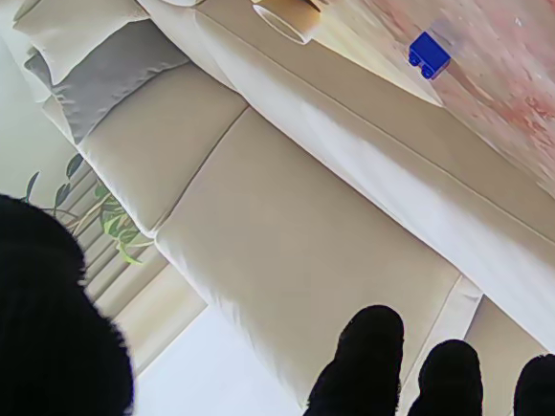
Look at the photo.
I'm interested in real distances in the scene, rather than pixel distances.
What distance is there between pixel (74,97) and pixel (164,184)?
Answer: 24cm.
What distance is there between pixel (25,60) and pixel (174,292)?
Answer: 51cm.
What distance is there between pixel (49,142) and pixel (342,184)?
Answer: 47cm.
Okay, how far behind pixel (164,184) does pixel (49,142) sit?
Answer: 14cm.
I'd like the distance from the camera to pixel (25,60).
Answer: 95cm.
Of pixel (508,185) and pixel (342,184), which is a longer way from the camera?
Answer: Pixel (342,184).
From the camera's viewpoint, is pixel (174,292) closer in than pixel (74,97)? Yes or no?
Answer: Yes.
